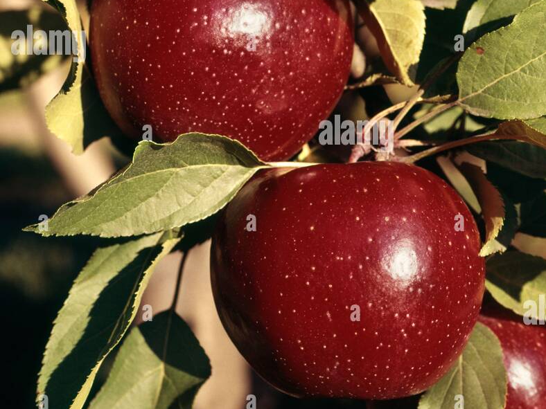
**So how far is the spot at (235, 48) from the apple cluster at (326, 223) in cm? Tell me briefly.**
Somewhere around 5.4cm.

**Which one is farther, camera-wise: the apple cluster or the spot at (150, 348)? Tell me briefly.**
The spot at (150, 348) is further away.

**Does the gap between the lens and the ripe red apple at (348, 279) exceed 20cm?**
yes

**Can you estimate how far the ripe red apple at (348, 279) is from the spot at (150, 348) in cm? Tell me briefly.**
Around 9.8cm, point to point.

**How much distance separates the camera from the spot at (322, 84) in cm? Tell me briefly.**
About 37.2cm.

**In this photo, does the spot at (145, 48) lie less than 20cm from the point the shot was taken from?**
no

